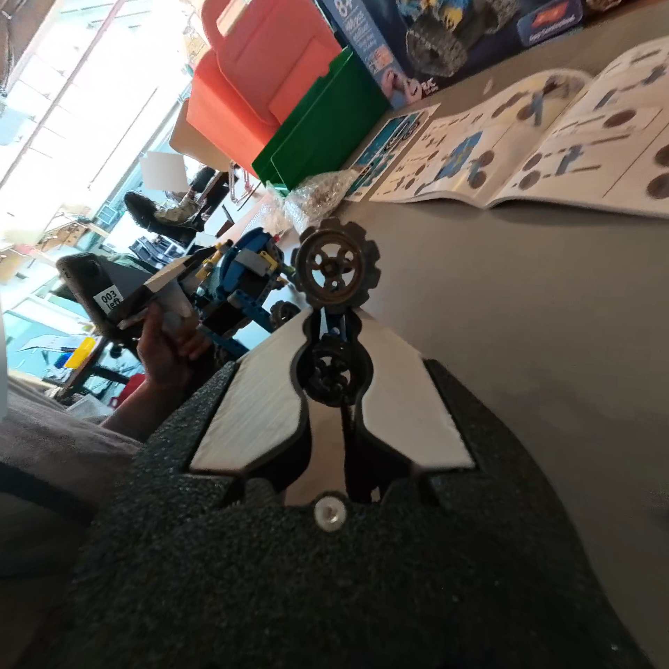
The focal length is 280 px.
Relative to the camera, the spot at pixel 6,185 sits at a depth of 4287 millimeters.
Relative to the camera, the spot at pixel 581,44 sits at a depth of 253 millimeters.
The z-distance from the camera to the spot at pixel 183,476 is 62 millimeters.
Looking through the camera, the spot at pixel 246,128 is about 644 millimeters away.
The estimated depth of the spot at pixel 36,205 from the camera is 4677 millimeters.
As the crow flies, the spot at pixel 36,205 to the spot at pixel 6,185 is 412 millimeters.
